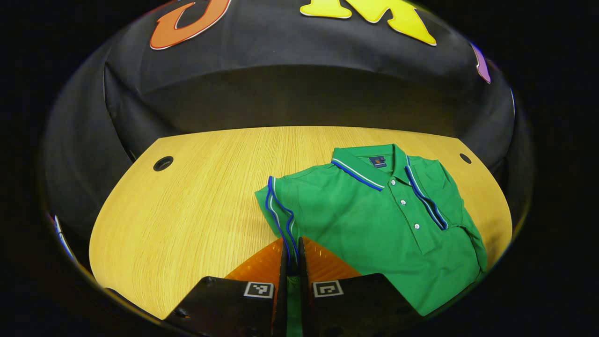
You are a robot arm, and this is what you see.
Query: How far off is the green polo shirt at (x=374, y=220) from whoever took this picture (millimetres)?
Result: 166 millimeters.
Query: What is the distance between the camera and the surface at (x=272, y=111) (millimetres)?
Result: 306 millimeters.
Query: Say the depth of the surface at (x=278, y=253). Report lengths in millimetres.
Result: 100 millimeters.
